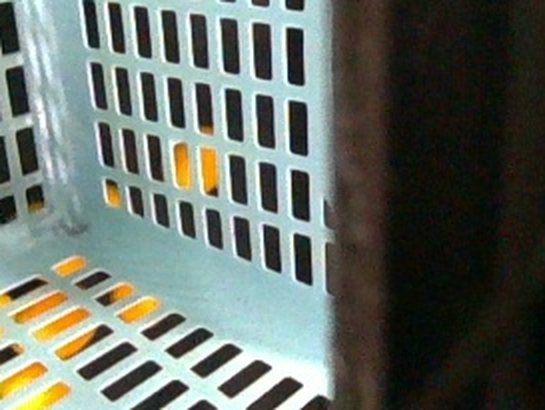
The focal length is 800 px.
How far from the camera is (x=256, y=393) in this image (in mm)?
294

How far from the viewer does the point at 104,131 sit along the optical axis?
35.2cm

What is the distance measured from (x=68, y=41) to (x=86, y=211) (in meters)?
0.079

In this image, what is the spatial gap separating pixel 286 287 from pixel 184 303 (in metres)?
0.043

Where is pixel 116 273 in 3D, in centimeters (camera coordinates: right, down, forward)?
(-6.5, 2.8, 35.0)

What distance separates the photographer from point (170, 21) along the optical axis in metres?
0.306

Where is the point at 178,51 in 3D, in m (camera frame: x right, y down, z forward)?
(-0.036, -0.060, 0.309)

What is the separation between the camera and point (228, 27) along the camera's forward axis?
29.1 centimetres

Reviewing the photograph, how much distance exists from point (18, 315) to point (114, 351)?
0.158 ft

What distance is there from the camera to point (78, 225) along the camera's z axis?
1.237ft

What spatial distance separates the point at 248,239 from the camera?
32.9cm

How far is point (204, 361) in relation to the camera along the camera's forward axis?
1.008ft

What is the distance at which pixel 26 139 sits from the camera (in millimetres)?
358

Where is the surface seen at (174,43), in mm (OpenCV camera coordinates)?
(-37, -62, 308)

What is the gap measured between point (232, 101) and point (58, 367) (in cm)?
11.7

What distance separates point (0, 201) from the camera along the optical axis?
1.179 feet

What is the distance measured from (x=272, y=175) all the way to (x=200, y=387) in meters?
0.082

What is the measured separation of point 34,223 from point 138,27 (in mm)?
108
